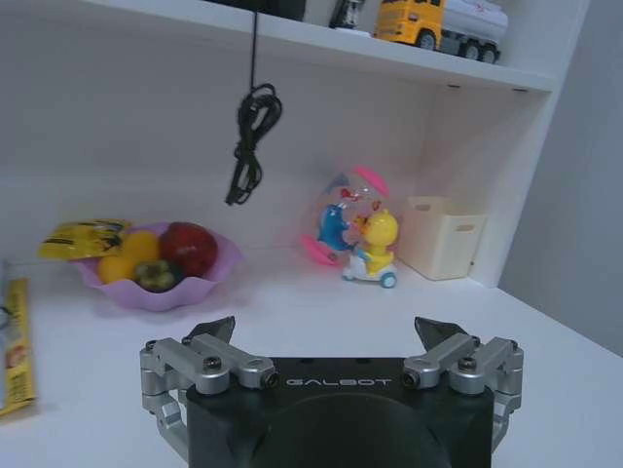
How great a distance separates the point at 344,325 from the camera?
1.661ft

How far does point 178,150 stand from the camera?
0.591 meters

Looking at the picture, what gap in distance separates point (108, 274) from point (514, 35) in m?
0.700

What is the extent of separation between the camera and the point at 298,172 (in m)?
0.693

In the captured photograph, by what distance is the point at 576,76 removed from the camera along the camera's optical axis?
83.9 cm

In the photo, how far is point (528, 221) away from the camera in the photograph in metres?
0.947

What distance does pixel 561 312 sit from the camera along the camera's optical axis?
0.890 m

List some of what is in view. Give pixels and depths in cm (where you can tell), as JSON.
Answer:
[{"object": "black cable", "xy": [251, 117]}, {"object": "colourful toy", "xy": [355, 235], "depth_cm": 62.5}, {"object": "cream box", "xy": [443, 237], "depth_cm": 63.7}, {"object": "pink fruit bowl", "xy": [161, 268], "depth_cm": 46.9}]

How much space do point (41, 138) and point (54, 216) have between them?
0.365ft

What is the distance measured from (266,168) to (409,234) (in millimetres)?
289

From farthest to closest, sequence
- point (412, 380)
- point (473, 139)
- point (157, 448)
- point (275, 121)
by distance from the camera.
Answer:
point (473, 139) > point (275, 121) > point (157, 448) > point (412, 380)

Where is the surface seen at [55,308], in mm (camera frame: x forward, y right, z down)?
(464, -309, 88)

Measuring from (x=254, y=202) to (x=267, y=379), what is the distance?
1.849 ft

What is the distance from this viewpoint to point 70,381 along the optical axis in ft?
1.177

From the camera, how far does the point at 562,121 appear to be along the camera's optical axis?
0.868m

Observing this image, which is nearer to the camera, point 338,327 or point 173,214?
point 338,327

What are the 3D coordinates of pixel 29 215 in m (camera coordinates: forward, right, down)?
(0.537, -0.395, -0.030)
